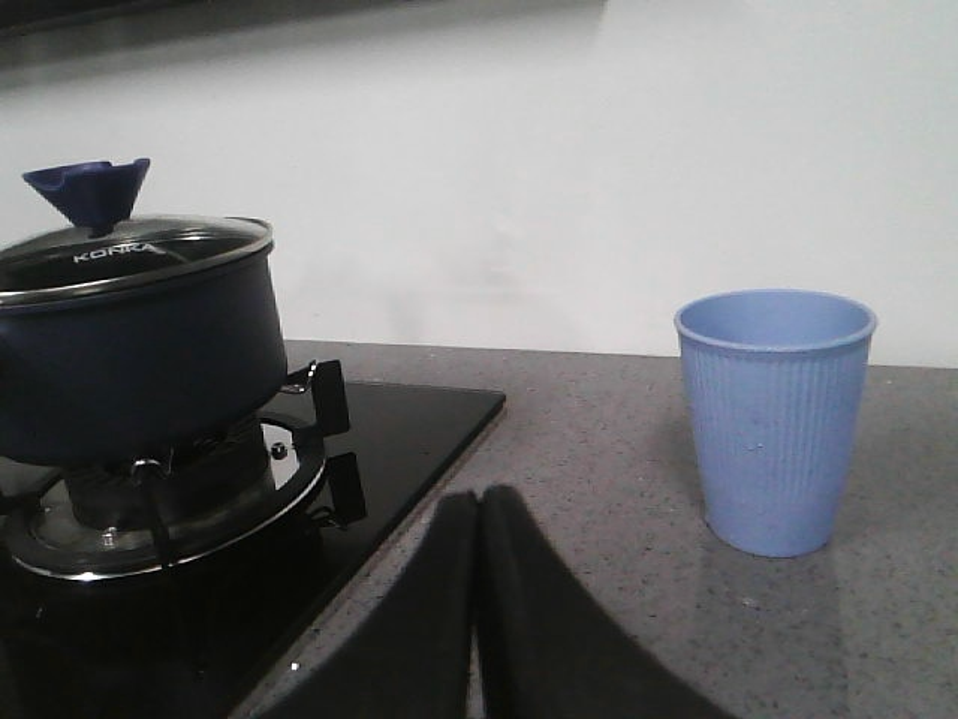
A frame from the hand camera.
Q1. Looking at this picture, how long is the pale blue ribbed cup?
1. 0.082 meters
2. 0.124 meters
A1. 2.

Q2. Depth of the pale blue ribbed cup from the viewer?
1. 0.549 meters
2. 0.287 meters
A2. 2.

